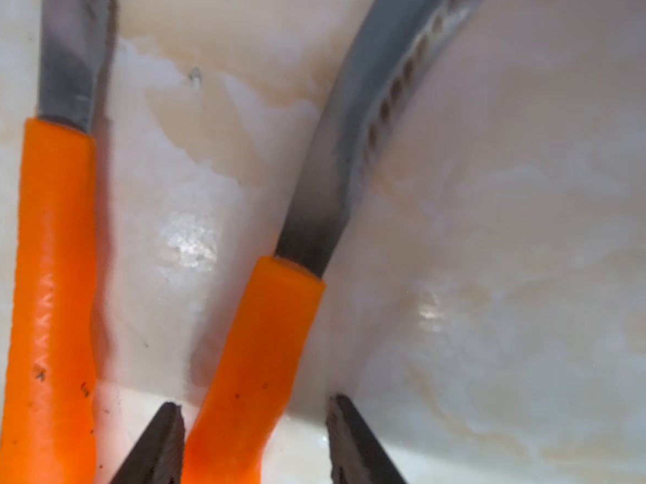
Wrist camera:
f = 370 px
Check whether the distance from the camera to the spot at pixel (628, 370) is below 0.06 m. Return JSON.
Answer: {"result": false}
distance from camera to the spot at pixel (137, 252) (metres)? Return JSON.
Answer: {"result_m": 0.084}
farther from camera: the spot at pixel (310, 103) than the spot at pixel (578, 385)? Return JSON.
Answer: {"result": false}
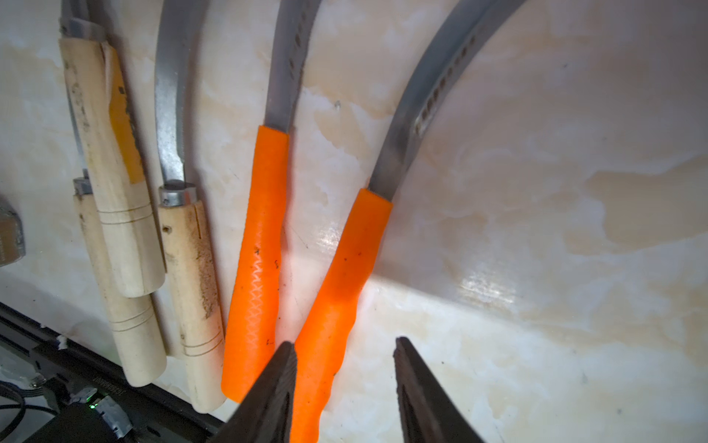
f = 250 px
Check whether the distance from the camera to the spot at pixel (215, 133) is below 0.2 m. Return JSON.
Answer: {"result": true}
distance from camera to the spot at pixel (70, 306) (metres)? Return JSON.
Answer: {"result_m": 0.215}
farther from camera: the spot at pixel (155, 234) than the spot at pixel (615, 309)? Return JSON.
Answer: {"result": true}
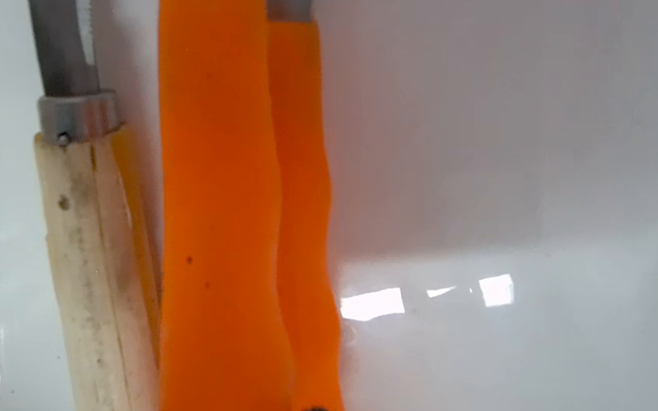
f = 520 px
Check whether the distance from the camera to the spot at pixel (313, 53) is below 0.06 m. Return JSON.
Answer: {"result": false}
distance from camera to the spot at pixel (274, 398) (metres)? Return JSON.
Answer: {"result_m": 0.081}
